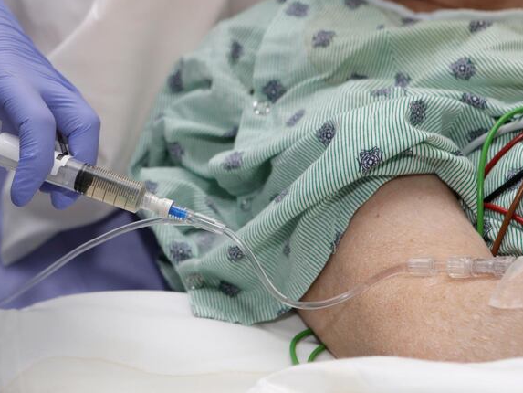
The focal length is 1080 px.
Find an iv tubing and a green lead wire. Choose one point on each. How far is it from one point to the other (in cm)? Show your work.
Iv tubing: at (266, 282), depth ≈ 57.2 cm
Green lead wire: at (486, 151), depth ≈ 59.3 cm
Offset in the image plane ≈ 14.0 cm
Depth offset = 59.3 − 57.2 = 2.1 cm
Distance = √(offset in the image plane² + depth offset²) = √(14.0² + 2.1²) = 14.2 cm
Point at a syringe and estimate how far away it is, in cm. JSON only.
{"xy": [61, 167], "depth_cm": 57.4}
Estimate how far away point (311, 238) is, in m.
0.584
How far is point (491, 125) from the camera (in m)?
0.613
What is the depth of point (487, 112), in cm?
61.0
